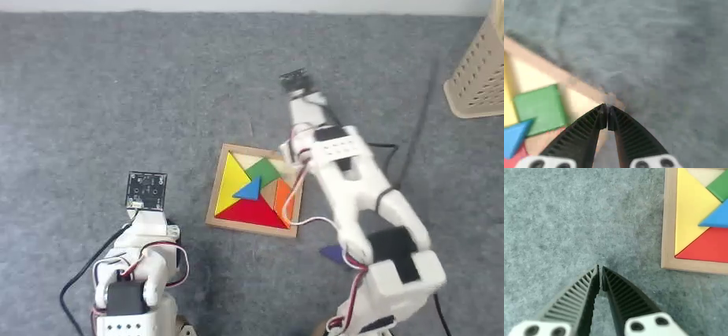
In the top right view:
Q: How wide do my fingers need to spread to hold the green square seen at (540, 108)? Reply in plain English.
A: The physical width of the green square seen at (540, 108) comes out to 0.039 metres.
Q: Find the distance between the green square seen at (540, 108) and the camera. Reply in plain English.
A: Seen from the camera, the green square seen at (540, 108) lies at a depth of 0.134 metres.
